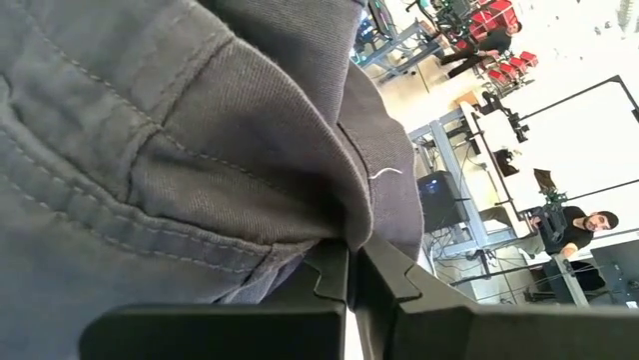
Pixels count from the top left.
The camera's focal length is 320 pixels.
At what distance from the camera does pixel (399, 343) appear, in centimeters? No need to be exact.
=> 6 cm
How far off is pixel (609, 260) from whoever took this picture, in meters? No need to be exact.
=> 2.47 m
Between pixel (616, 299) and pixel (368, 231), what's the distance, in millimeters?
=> 3325 mm
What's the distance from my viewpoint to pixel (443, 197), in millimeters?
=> 2976 mm
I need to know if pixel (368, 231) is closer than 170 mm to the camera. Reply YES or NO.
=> YES
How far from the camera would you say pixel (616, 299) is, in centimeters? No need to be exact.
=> 240 cm
